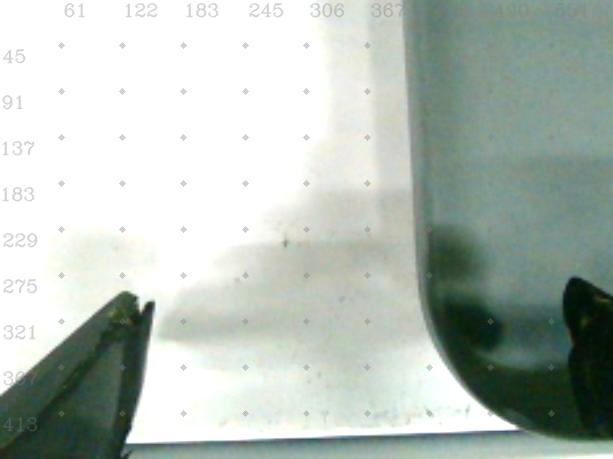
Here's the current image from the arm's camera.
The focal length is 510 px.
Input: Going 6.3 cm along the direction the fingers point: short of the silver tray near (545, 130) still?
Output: no
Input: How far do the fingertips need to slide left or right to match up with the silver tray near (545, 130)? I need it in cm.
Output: right by 4.9 cm
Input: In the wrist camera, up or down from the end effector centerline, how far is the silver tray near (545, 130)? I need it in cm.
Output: up by 2.2 cm
